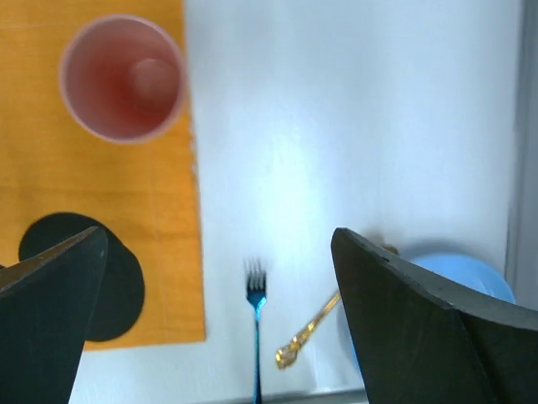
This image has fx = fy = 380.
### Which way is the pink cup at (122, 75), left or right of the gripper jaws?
Left.

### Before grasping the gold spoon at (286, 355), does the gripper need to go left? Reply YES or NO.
NO.

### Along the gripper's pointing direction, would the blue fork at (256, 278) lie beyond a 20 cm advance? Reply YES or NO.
NO.

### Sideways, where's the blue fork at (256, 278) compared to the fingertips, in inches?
1.5 in right.

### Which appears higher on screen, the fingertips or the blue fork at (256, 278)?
The fingertips.

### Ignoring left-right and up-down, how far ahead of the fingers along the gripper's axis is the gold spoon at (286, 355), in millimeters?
53 mm.

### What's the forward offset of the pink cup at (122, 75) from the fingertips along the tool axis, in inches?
9.1 in.

